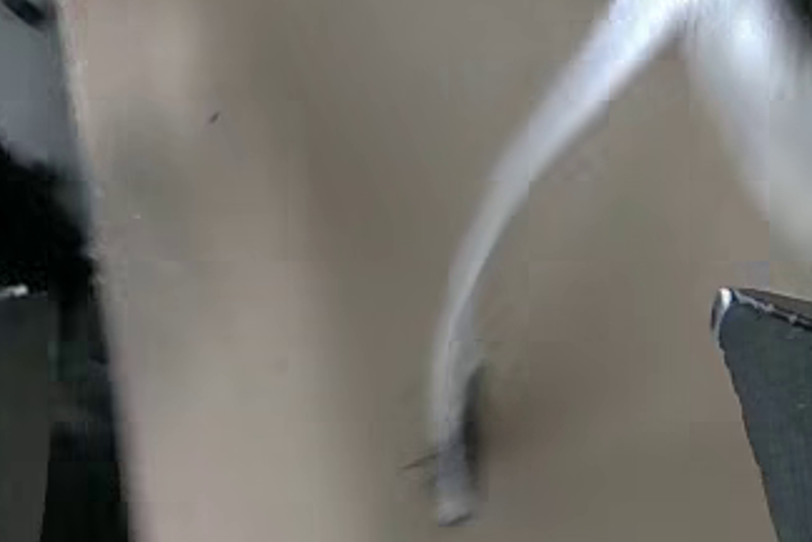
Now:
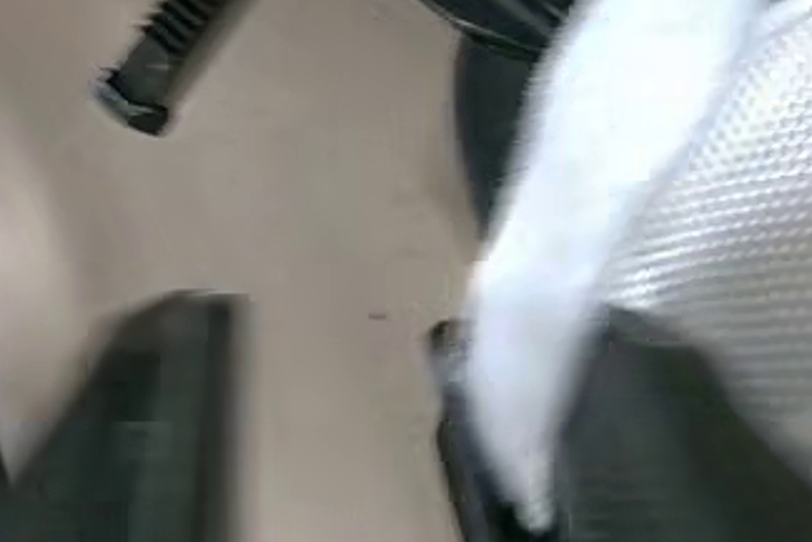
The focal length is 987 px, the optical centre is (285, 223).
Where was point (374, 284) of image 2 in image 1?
[515, 102]
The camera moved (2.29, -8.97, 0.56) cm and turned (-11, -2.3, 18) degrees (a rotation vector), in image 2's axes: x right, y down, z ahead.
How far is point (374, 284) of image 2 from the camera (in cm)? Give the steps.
In image 1: (515, 102)
Lens distortion: small
With the camera's turn undone = (515, 102) rotated by (11, 2.3, -18) degrees = (487, -174)
Parallax in y = -174 - 284 = -458 px
Pixels from centre = -174 - 223 = -397 px
Depth = (focal length * move down - pixels from centre * move ahead) / parallax = (987 * (-8.97) - (-397) * 0.56) / (-458) = (-8853.39 - (-222.32)) / (-458) = -8631.07 / (-458) = 18.8 cm
